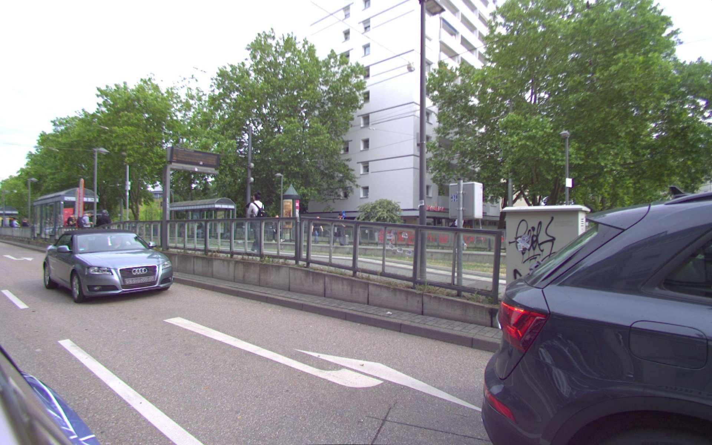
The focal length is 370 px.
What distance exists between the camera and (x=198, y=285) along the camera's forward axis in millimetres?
8728

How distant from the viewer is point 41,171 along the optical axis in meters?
60.1

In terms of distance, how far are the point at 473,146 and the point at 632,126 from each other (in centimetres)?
1110

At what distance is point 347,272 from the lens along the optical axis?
6.51 m

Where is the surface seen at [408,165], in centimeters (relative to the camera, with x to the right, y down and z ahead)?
(618, -582, 3974)

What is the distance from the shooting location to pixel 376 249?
17.4 meters

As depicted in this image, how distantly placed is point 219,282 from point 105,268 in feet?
7.59

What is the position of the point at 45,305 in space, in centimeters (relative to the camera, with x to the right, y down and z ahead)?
(-583, 156, 706)

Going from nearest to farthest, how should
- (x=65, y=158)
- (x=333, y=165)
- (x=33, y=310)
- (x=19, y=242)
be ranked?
(x=33, y=310), (x=19, y=242), (x=333, y=165), (x=65, y=158)

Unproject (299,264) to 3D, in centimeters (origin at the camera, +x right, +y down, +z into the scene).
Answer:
(-99, 83, 724)

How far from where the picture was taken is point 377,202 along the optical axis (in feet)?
113

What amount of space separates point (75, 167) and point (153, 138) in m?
31.4

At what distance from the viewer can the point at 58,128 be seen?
1978 inches

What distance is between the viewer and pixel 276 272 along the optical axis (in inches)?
296

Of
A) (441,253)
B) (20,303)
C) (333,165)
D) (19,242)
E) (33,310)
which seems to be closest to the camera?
(33,310)

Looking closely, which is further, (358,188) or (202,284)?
(358,188)

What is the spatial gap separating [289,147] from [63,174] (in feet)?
143

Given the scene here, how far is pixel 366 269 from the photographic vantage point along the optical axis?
7.09 meters

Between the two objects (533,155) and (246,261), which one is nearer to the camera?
(246,261)

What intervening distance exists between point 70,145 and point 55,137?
370 centimetres

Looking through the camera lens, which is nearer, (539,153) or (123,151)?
(539,153)

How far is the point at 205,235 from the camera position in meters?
9.82

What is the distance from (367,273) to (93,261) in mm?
5519
